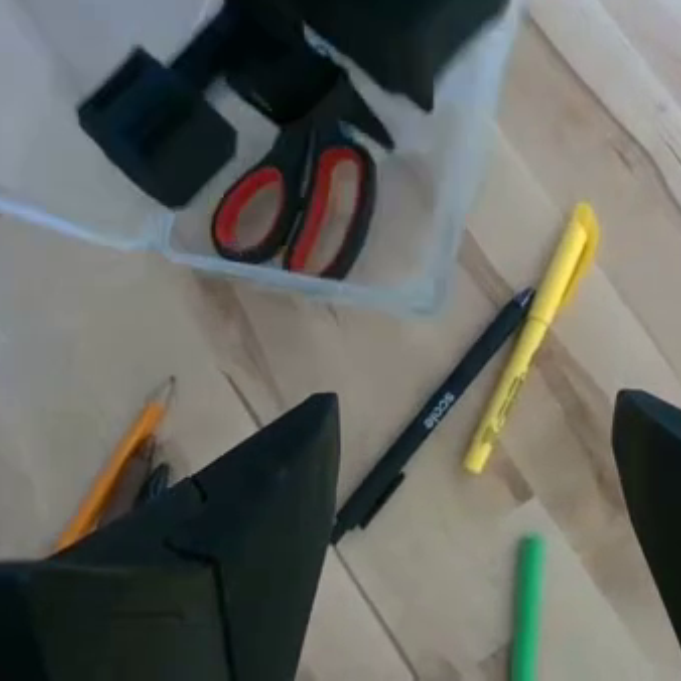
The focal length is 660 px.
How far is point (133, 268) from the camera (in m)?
0.302
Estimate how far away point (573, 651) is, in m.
0.285
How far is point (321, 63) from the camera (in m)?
0.216
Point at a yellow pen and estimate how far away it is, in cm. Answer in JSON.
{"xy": [532, 329], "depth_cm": 30.4}
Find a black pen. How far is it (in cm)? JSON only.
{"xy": [444, 410], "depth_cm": 29.5}
